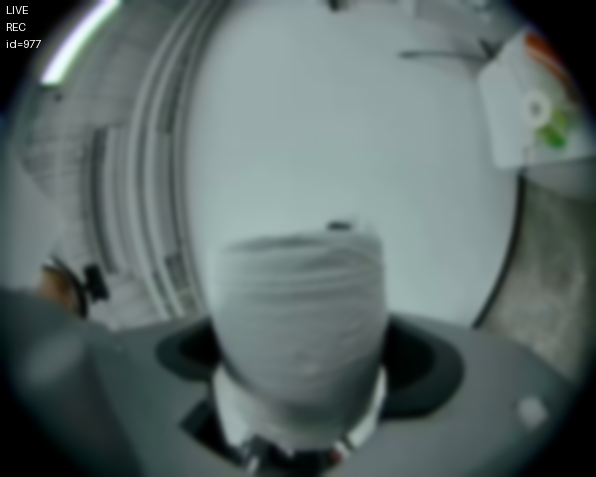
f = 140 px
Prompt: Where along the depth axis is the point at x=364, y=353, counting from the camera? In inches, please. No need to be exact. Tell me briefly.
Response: The camera is separated from the point at x=364, y=353 by 2 inches.

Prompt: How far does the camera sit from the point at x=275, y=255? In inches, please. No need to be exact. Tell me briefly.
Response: From the viewpoint of this photo, the point at x=275, y=255 is 2 inches away.

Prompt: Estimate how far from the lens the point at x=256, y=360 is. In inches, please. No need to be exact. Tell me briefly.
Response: The point at x=256, y=360 lies at roughly 2 inches from the camera.

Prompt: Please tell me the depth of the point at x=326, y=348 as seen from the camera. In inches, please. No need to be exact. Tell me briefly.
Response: Along the camera's viewing axis, the point at x=326, y=348 is 2 inches out.

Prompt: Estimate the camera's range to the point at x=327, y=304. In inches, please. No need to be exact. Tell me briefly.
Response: The point at x=327, y=304 appears at a camera distance of 2 inches.

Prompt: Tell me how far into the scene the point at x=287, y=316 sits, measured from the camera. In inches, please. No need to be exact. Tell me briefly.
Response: The point at x=287, y=316 lies at roughly 2 inches from the camera.

